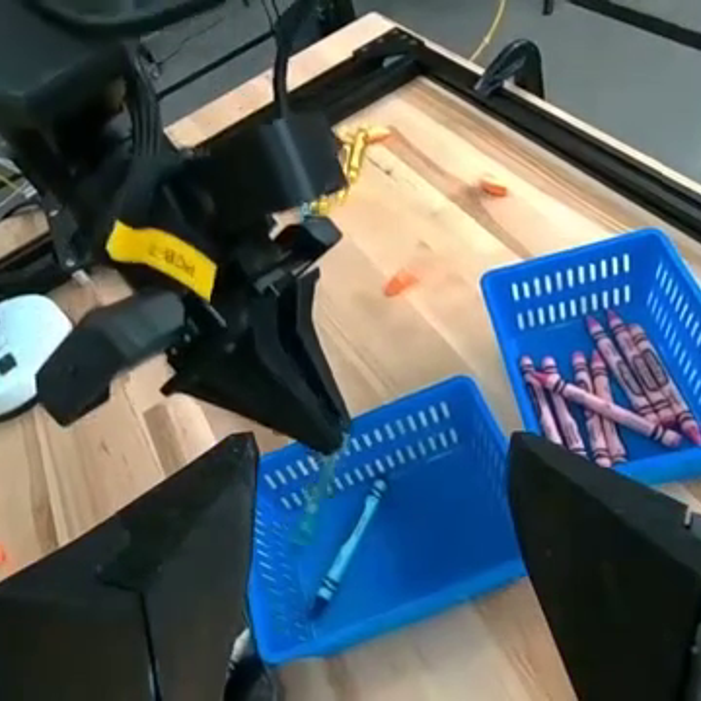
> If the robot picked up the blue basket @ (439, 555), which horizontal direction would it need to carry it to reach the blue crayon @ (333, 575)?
Left
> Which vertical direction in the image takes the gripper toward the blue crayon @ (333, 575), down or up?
Down
